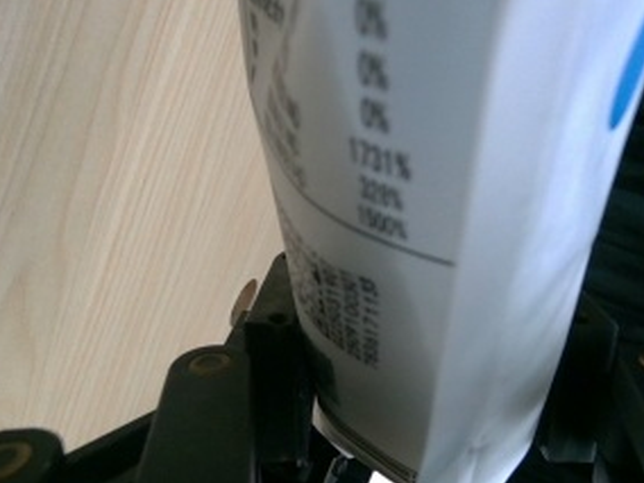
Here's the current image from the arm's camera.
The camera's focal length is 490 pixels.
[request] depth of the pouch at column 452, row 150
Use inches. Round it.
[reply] About 2 in.
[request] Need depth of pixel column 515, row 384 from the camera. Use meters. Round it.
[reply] About 0.06 m.
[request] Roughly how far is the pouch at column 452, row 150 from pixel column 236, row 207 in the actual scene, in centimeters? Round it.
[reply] About 33 cm.
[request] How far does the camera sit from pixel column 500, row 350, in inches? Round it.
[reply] About 2 in.
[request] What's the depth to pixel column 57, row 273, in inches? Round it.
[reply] About 9 in.
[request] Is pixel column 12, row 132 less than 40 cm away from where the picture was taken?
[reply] Yep.
